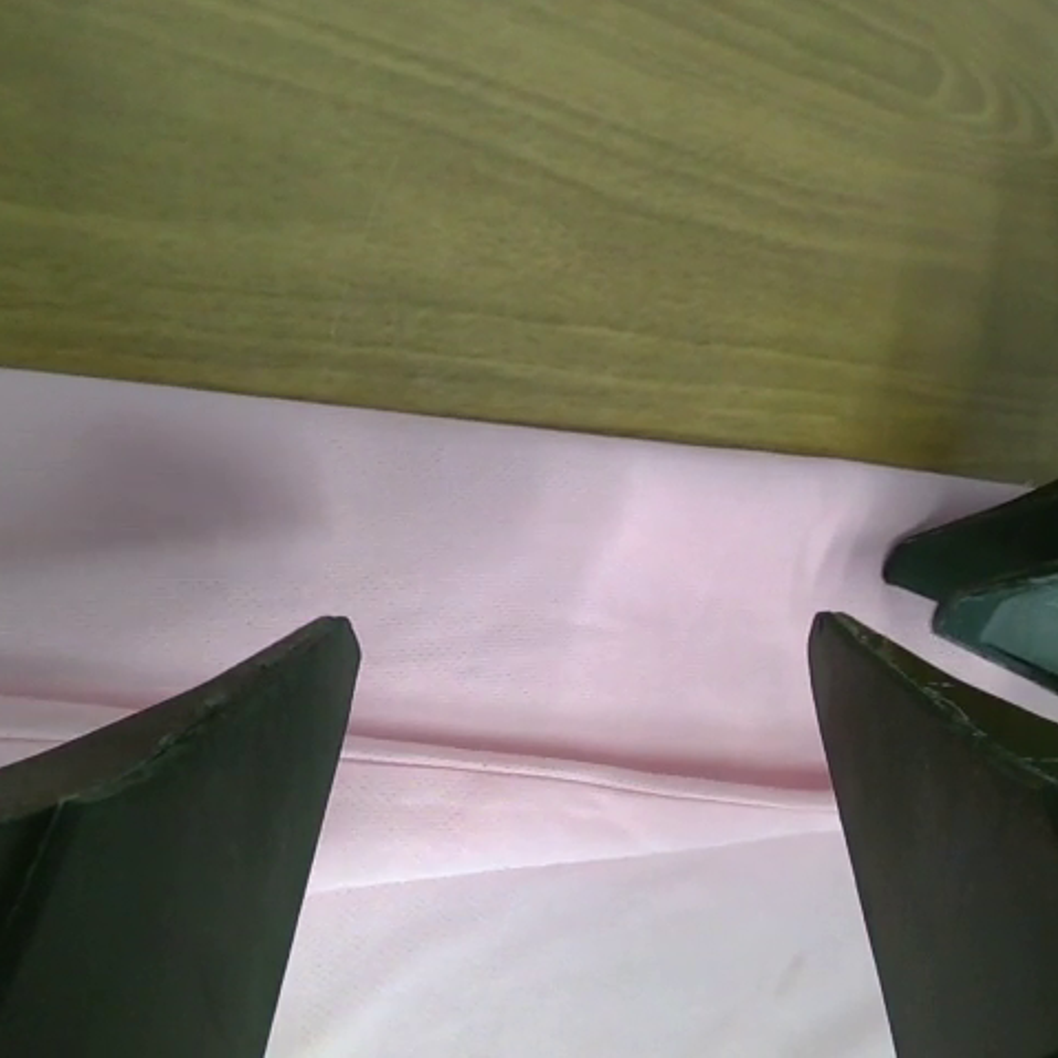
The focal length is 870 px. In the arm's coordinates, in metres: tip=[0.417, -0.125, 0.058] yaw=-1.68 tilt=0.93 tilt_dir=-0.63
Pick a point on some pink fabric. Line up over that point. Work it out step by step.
Pink fabric: pixel (584, 858)
Spot straight below the gripper: (459, 581)
Error right in the image: about 0.030 m
Error up in the image: about -0.071 m
Image right, in the arm's axes = (cos(yaw), sin(yaw)) = (cos(-1.68), sin(-1.68)) = (-0.109, -0.994)
Image up, in the arm's axes = (-sin(yaw), cos(yaw)) = (0.994, -0.109)
Move = error right * image right + error up * image up = 0.030 * (-0.109, -0.994) + (-0.071) * (0.994, -0.109) = (-0.074, -0.022) m
Goal = tip + move = (0.417, -0.125) + (-0.074, -0.022) = (0.343, -0.147) m
Length of the move = sqrt((-0.074)^2 + (-0.022)^2) = 0.077 m
Lined up to begin with (within 0.02 m)? 0.077 >= 0.02, so no
